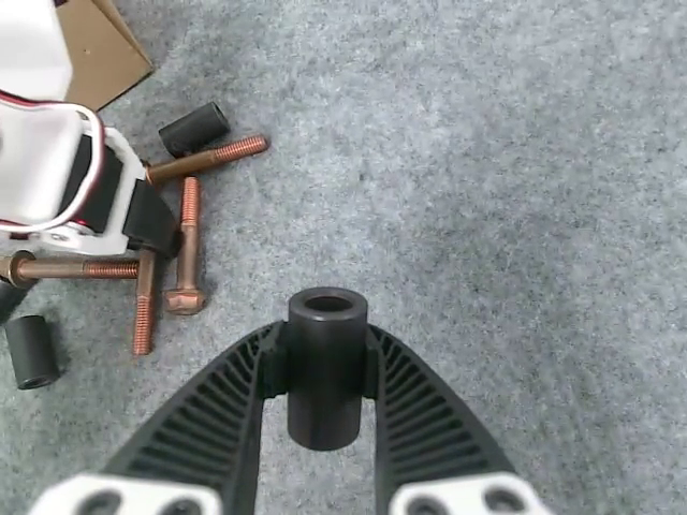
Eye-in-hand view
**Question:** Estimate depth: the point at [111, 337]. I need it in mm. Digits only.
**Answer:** 255

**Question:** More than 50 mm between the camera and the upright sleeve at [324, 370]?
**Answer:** yes

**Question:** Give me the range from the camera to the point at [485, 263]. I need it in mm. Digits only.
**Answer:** 236

